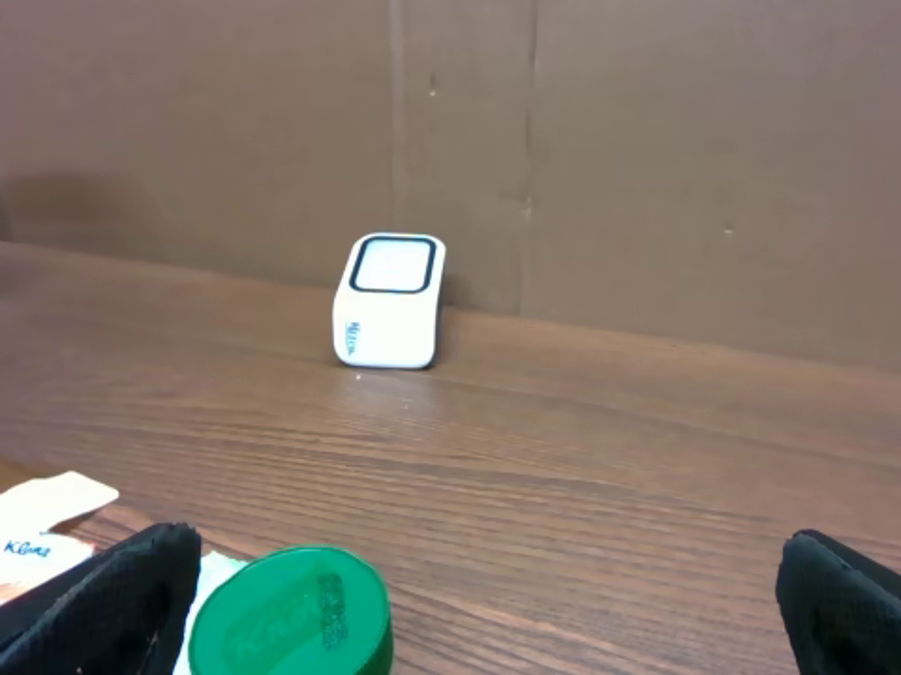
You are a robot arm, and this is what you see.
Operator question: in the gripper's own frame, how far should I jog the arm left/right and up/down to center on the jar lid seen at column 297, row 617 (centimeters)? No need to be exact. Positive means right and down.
-7, 10

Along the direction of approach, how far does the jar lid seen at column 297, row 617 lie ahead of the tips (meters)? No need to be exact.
0.08

